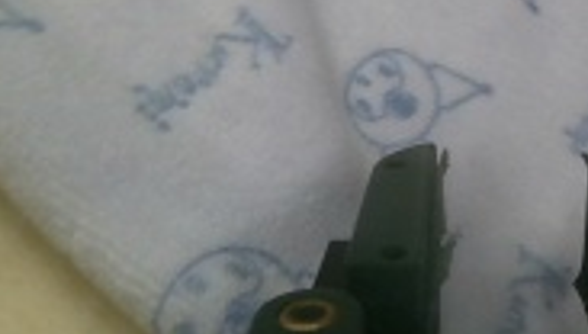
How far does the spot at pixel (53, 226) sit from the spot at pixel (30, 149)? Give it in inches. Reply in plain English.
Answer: The 3D distance between the spot at pixel (30, 149) and the spot at pixel (53, 226) comes to 0.4 in.
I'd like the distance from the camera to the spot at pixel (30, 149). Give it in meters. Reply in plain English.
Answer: The spot at pixel (30, 149) lies at roughly 0.105 m from the camera.
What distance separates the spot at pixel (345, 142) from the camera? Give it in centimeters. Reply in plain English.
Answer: In this image, the depth of the spot at pixel (345, 142) is roughly 12.2 cm.
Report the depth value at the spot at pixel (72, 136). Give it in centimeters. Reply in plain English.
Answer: The spot at pixel (72, 136) lies at roughly 10.6 cm from the camera.
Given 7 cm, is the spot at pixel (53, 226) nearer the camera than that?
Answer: No.
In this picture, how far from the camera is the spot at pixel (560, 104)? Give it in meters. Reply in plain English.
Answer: Measured from the camera, the spot at pixel (560, 104) is 0.156 m away.
